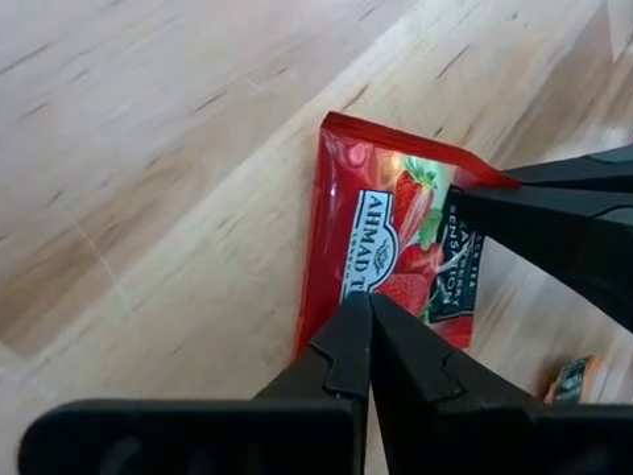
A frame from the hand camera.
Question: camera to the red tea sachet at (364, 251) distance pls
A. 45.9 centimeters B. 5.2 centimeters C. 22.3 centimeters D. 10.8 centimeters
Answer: D

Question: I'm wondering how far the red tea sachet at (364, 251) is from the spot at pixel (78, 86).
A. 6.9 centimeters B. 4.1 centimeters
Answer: A

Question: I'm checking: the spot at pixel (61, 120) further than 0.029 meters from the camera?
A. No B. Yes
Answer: B

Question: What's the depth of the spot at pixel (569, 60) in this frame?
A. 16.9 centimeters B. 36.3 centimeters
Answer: A

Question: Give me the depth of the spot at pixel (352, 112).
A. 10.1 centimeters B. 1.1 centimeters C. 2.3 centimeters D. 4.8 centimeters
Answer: A

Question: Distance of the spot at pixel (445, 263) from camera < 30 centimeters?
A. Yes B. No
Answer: A

